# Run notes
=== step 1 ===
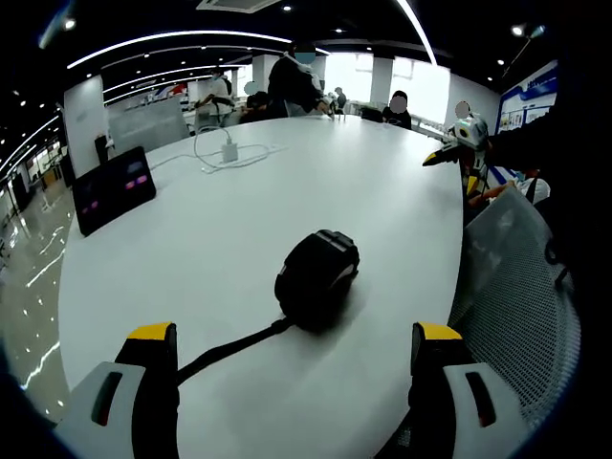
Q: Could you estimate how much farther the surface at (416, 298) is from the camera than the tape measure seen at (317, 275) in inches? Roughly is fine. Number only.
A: 3
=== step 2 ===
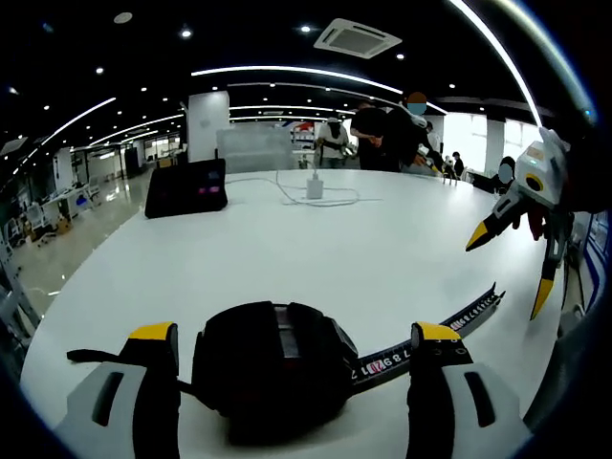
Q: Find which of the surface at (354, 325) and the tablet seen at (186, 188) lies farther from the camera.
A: tablet seen at (186, 188)
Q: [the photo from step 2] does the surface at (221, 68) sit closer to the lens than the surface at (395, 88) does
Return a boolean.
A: True
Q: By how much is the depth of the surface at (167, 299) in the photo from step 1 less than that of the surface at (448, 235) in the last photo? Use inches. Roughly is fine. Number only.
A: 6
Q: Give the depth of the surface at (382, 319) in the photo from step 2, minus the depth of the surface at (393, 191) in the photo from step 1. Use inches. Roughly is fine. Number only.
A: -11
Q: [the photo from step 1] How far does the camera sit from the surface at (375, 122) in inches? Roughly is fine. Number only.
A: 61
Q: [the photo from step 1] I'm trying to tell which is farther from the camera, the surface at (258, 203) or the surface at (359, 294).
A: surface at (258, 203)
